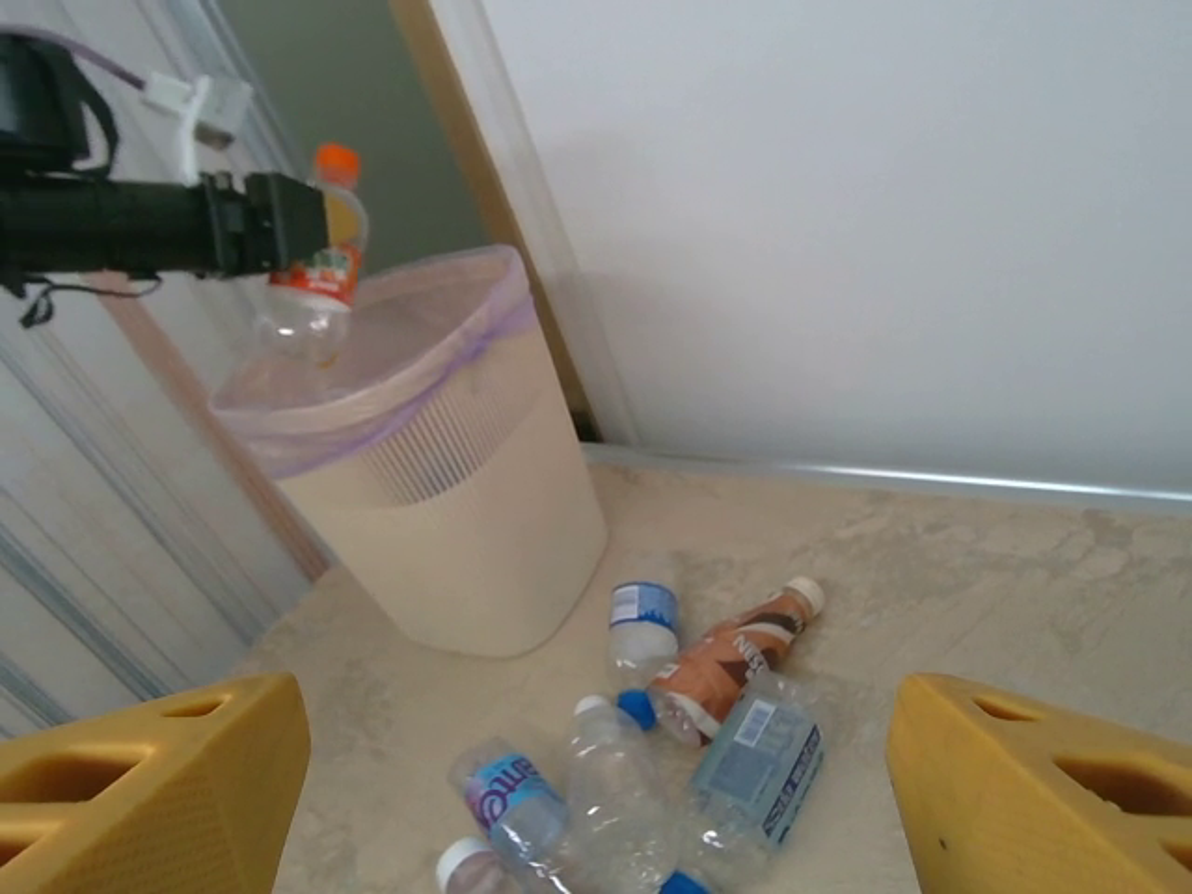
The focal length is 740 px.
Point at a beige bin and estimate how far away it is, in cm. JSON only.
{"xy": [433, 460], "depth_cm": 54.3}
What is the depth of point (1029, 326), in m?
0.627
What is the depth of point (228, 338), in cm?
85.2
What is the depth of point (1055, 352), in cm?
63.0
